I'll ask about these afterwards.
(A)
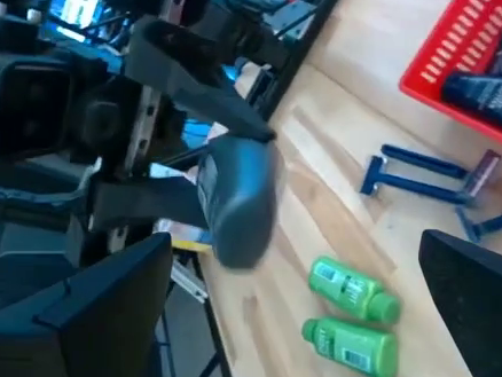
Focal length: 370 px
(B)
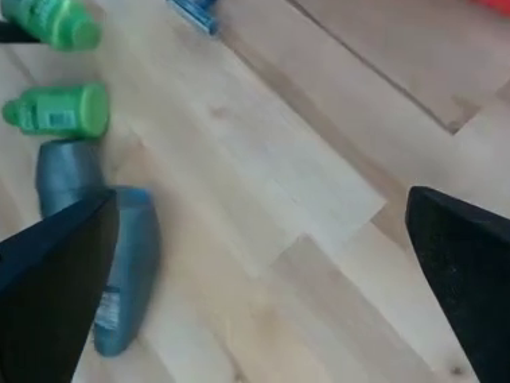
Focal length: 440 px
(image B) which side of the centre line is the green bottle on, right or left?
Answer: left
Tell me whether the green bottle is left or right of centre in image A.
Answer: right
